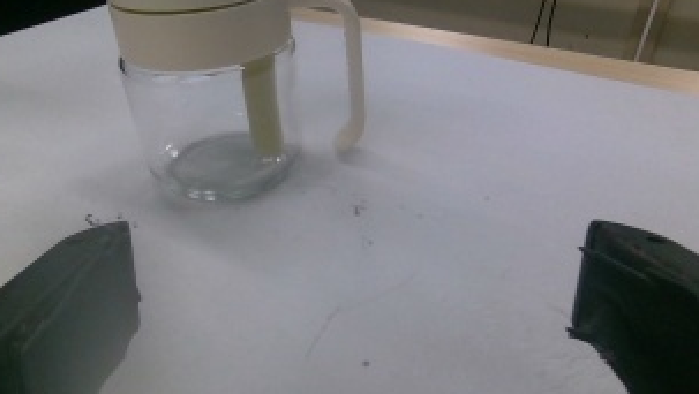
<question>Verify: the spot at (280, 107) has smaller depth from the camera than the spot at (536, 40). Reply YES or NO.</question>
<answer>YES</answer>
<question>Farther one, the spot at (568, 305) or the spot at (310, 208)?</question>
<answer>Of the spot at (568, 305) and the spot at (310, 208), the camera is farther from the spot at (310, 208).</answer>
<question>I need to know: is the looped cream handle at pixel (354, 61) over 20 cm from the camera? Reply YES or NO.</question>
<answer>YES</answer>
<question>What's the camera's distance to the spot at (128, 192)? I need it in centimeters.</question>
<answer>The camera sees the spot at (128, 192) at a depth of 25.6 cm.</answer>
